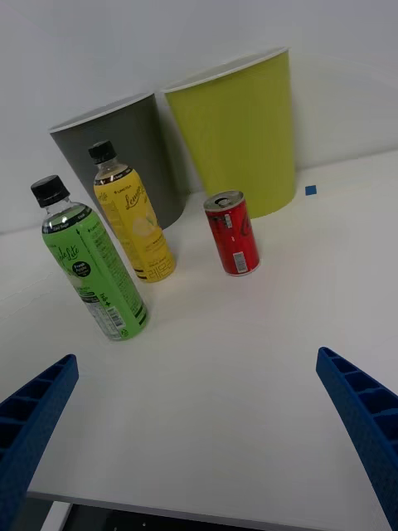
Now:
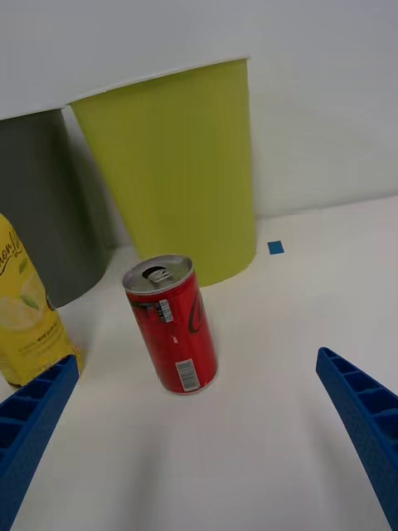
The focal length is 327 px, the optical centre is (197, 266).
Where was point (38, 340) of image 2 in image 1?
[153, 243]
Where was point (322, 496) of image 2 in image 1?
[308, 313]
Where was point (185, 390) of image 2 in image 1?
[238, 272]
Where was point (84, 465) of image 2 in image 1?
[183, 306]
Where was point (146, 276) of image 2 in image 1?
[217, 203]
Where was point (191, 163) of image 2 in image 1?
[246, 130]
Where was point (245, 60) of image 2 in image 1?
[286, 51]
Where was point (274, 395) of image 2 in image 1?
[292, 274]
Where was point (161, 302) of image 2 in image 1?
[225, 215]
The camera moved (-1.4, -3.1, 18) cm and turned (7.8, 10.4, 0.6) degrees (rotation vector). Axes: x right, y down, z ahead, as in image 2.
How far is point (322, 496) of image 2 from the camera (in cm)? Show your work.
Same point in image 1: (308, 313)
Lens distortion: small
Corrected for the turn = (308, 313) rotated by (-7.8, -10.4, -0.6) degrees = (248, 356)
Disparity in y = 356 - 496 = -140 px
Pixels from centre = 356 - 266 = 90 px
Depth = (focal length * move down - pixels from centre * move ahead) / disparity = (327 * (-3.1) - 90 * 18) / (-140) = (-1013.7 - 1620) / (-140) = -2633.7 / (-140) = 18.8 cm
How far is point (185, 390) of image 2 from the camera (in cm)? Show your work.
Same point in image 1: (238, 272)
Lens distortion: small
Corrected for the turn = (238, 272) rotated by (-7.8, -10.4, -0.6) degrees = (179, 317)
Disparity in y = 317 - 390 = -73 px
Pixels from centre = 317 - 266 = 51 px
Depth = (focal length * move down - pixels from centre * move ahead) / disparity = (327 * (-3.1) - 51 * 18) / (-73) = (-1013.7 - 918) / (-73) = -1931.7 / (-73) = 26.5 cm
